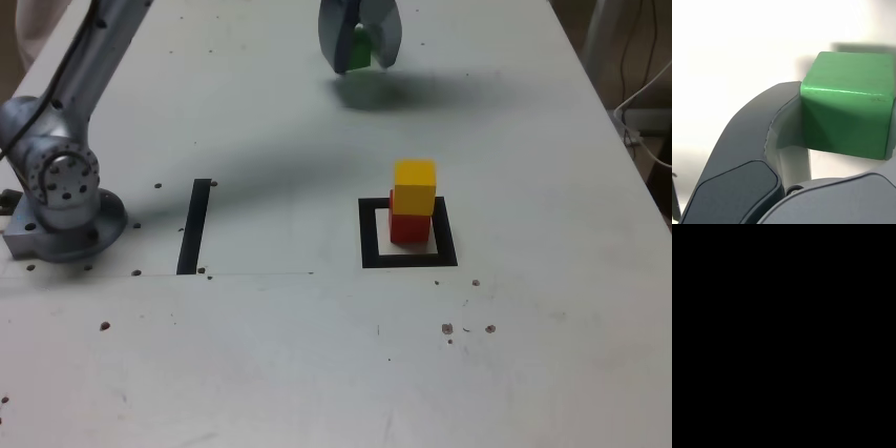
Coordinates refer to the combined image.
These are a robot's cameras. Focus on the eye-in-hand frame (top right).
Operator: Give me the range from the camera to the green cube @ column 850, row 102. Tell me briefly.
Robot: From the lens, the green cube @ column 850, row 102 is about 9.7 cm away.
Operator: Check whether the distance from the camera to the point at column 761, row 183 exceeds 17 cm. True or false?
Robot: false
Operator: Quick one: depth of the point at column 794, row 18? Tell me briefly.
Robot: In camera coordinates, the point at column 794, row 18 has a depth of 15.3 cm.
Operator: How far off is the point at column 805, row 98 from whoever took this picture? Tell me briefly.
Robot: The z-distance from the camera to the point at column 805, row 98 is 10.4 cm.
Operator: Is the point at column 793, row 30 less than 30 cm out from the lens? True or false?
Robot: true
